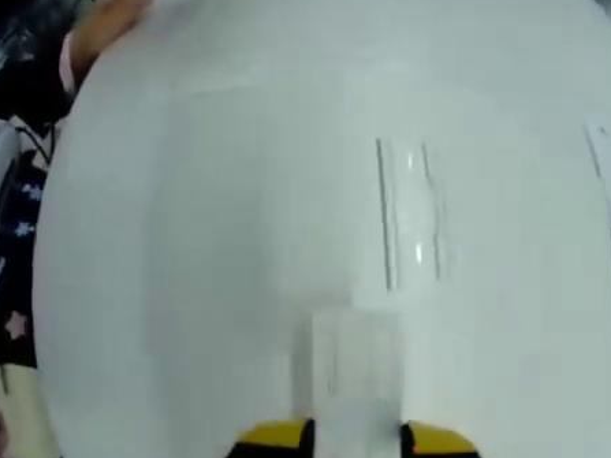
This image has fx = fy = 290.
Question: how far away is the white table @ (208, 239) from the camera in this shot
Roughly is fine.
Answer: 17 centimetres

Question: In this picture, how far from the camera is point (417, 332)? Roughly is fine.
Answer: 14 centimetres

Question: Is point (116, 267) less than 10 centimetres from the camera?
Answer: no

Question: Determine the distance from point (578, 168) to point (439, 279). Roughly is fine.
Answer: 19 centimetres

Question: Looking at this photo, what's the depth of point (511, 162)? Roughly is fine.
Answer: 17 centimetres

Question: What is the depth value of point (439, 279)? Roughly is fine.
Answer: 15 centimetres

